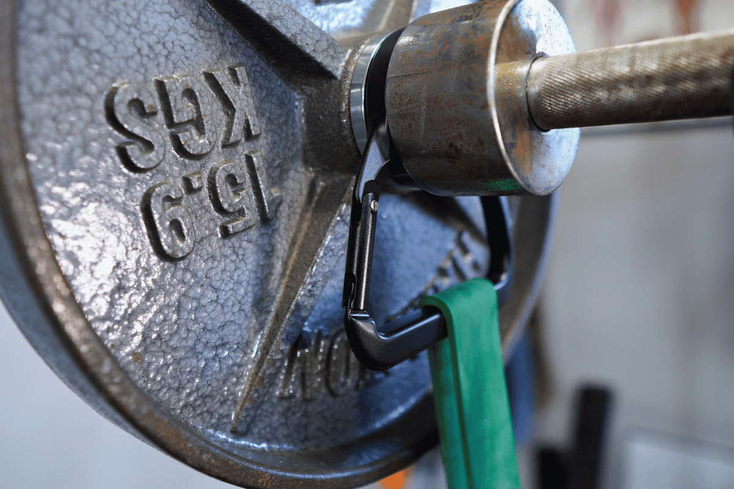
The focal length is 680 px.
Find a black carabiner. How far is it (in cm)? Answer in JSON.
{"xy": [359, 267], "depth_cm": 27.8}
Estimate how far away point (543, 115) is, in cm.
26.8
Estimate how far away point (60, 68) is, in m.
0.23
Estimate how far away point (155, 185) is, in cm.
26.2
